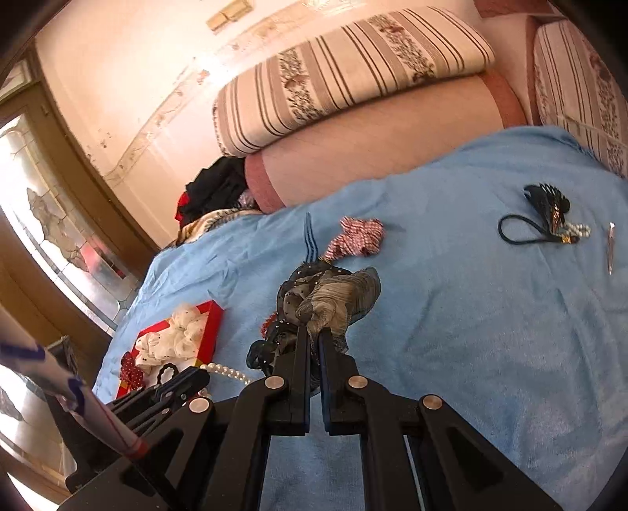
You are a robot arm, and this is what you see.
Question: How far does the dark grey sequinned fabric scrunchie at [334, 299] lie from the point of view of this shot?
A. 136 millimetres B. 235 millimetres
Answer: A

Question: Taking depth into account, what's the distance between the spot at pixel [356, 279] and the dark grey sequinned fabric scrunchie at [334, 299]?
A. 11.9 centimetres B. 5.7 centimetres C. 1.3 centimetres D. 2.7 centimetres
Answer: D

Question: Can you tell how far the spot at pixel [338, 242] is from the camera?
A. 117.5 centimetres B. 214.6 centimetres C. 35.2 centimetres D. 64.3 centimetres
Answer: C

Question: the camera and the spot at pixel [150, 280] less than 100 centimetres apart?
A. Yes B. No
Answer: A

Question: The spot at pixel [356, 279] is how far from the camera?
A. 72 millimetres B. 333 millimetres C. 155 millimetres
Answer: C

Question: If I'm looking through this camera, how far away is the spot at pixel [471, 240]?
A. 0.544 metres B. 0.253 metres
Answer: B

